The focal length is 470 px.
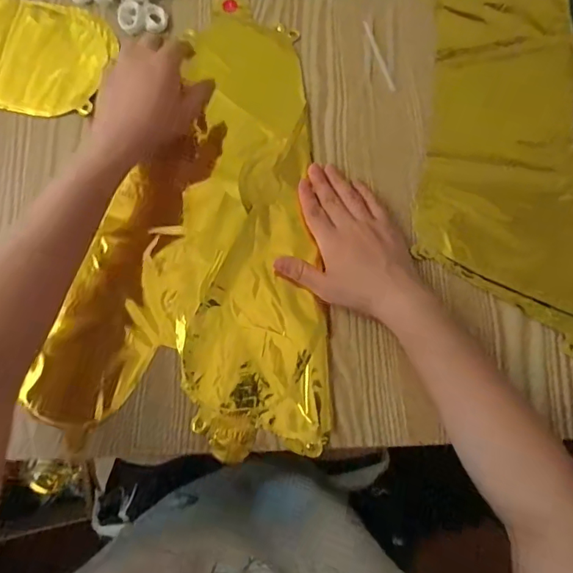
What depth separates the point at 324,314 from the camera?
418 millimetres

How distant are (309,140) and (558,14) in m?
0.307

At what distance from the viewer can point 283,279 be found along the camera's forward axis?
0.416m

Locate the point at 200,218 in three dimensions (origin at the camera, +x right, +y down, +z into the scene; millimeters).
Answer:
(-81, -65, 436)

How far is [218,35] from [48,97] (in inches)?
7.03

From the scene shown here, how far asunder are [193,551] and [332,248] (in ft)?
0.807

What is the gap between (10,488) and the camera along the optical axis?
888mm

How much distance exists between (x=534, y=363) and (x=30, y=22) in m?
0.590

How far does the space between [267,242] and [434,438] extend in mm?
219

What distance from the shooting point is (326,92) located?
1.508 ft

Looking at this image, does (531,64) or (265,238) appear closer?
(265,238)

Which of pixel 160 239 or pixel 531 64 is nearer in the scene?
pixel 160 239

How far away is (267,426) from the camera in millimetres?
400

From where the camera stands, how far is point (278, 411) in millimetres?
402

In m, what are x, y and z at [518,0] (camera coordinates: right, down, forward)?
(0.251, -0.309, 0.498)

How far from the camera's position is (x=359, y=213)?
413mm

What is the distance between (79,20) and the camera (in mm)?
465

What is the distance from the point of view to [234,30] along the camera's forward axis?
0.461m

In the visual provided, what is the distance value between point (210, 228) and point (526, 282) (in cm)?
29.3

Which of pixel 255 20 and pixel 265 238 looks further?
pixel 255 20

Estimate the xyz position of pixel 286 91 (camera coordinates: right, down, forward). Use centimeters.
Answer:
(0.0, -19.5, 46.0)
